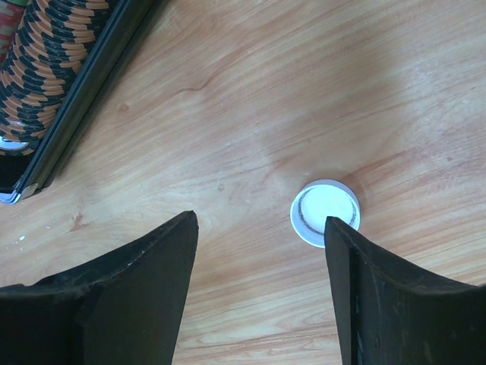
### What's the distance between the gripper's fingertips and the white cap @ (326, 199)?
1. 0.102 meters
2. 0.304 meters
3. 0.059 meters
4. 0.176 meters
3

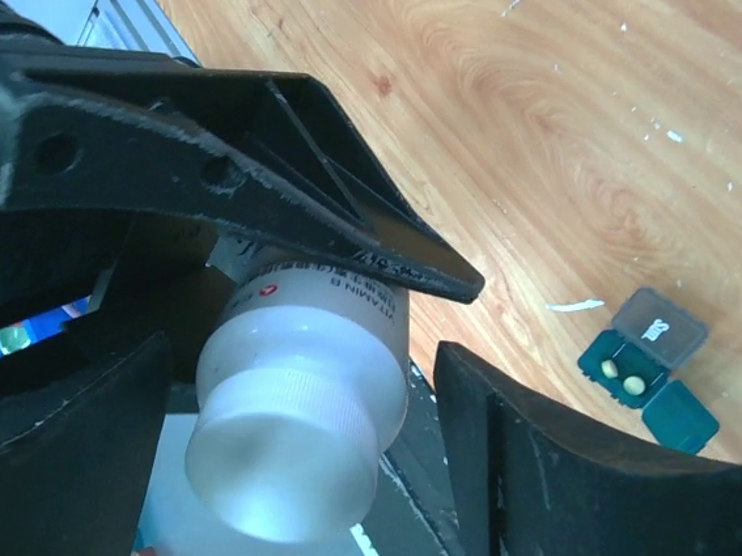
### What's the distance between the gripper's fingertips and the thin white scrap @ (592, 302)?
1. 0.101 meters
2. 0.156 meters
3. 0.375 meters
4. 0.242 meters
4

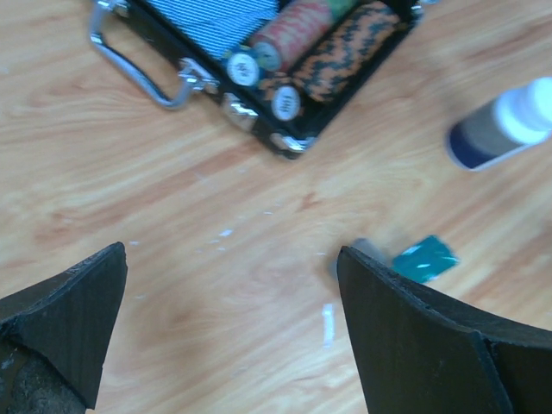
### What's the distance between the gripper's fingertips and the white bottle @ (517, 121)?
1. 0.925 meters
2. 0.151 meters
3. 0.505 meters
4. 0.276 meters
4

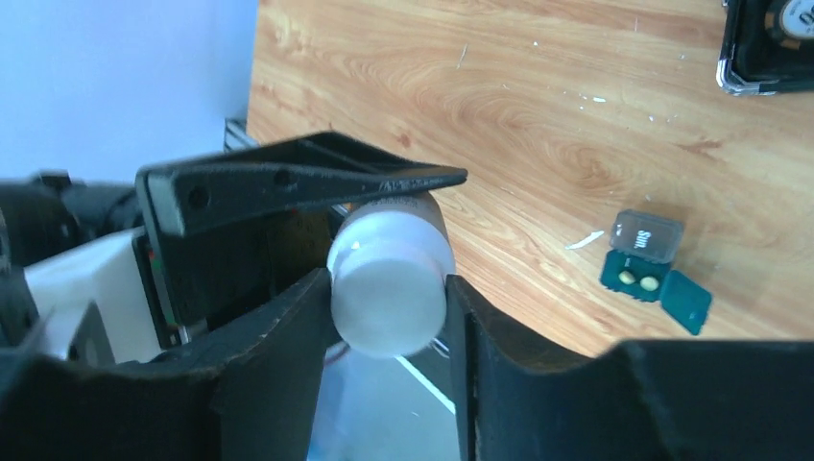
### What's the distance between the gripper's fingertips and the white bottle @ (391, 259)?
0.020 meters

